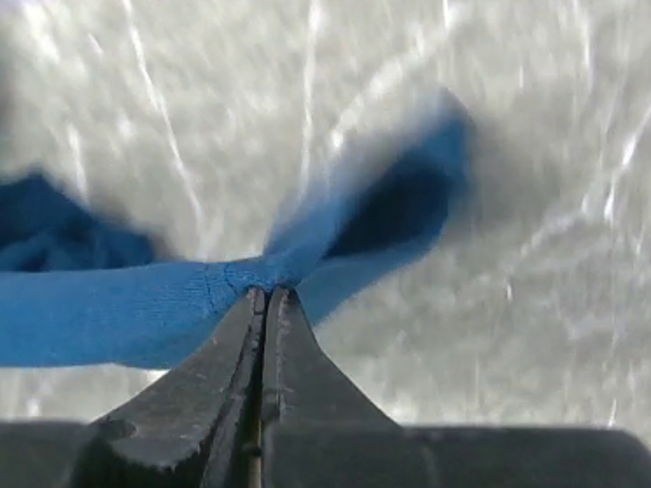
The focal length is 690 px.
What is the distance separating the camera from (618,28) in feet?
1.672

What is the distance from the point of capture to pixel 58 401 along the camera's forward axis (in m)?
0.638

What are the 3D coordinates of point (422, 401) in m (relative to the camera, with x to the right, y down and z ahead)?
(0.072, 0.117, 0.520)

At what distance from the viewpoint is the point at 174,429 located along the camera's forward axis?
7.6 centimetres

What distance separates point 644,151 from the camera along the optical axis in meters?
0.492

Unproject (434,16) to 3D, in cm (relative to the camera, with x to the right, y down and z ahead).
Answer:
(9.0, -18.7, 56.3)

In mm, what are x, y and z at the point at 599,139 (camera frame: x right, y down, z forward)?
(198, -76, 503)

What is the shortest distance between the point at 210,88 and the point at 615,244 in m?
0.369

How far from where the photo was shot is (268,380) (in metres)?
0.095

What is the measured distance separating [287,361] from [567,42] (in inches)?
19.32

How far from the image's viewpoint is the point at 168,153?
63.6 cm

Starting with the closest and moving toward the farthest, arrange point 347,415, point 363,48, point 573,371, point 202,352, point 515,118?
point 347,415
point 202,352
point 573,371
point 515,118
point 363,48

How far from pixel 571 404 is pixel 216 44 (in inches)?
16.97

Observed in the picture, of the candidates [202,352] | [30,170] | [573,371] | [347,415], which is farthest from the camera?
[30,170]

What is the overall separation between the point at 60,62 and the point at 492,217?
475 millimetres

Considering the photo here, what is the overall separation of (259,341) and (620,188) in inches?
17.47

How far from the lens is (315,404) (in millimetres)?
85

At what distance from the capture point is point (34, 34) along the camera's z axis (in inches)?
28.53

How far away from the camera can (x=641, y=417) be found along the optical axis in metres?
0.468

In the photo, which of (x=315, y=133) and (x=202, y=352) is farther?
(x=315, y=133)

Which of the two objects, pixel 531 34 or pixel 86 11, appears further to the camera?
pixel 86 11

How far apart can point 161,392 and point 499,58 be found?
1.653 feet

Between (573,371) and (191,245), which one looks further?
(191,245)
